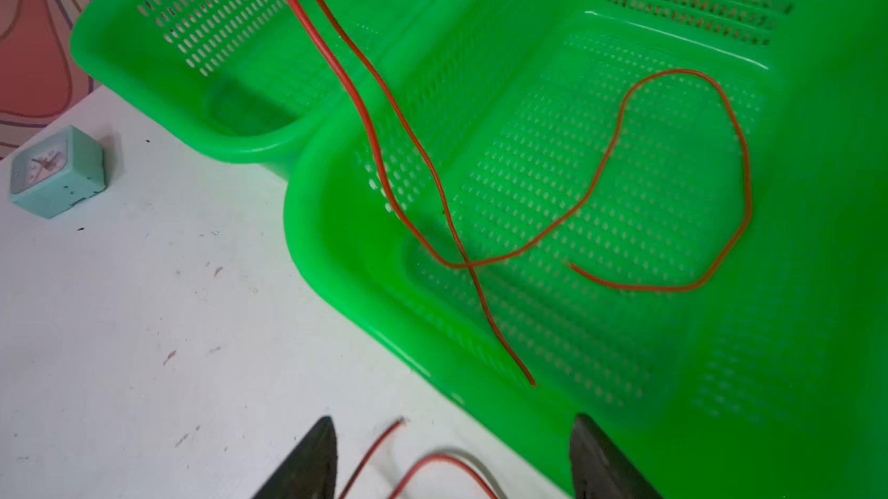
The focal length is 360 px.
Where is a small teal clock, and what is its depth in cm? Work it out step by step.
Pixel: (57, 176)
Edges: (39, 142), (72, 205)
Apparent size = sqrt((72 - 39)**2 + (205 - 142)**2) = 71 px
True size ~ 6.1 cm
Depth = focal length * true size / apparent size = 360 * 6.1 / 71 = 30.9 cm
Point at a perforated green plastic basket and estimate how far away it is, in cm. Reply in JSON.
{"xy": [782, 389], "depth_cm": 14.8}
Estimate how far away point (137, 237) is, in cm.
30.6
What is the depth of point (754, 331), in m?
0.18
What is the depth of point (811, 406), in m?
0.13
